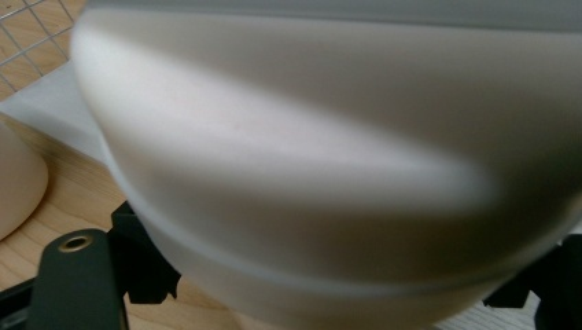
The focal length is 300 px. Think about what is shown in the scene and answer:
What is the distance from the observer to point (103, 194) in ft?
0.635

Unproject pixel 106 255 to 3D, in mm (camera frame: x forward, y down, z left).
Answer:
(60, 18, 38)

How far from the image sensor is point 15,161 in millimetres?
176

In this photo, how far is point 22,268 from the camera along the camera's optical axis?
16.5cm

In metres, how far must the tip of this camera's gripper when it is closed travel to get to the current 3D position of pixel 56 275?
0.079

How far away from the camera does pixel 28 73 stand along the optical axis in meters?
0.294

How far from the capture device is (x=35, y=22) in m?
0.365

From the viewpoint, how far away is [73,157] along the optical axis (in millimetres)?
217

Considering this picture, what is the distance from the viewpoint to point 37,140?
0.230 m

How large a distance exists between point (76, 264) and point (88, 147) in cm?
17.5

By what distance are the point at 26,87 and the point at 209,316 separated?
0.259 meters

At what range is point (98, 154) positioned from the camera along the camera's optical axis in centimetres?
19.5

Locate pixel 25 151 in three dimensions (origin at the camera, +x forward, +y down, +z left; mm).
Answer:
(185, -8, 166)

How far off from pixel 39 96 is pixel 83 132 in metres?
0.076

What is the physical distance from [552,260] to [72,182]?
0.248 metres

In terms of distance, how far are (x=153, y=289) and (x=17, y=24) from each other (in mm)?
463

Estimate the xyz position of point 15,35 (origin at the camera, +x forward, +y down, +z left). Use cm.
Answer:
(34.6, -15.1, 32.0)

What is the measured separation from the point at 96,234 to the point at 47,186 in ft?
0.597

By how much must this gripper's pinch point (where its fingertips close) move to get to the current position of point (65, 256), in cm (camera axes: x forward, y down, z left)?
(-5.3, 1.2, 5.4)

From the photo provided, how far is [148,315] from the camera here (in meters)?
0.145
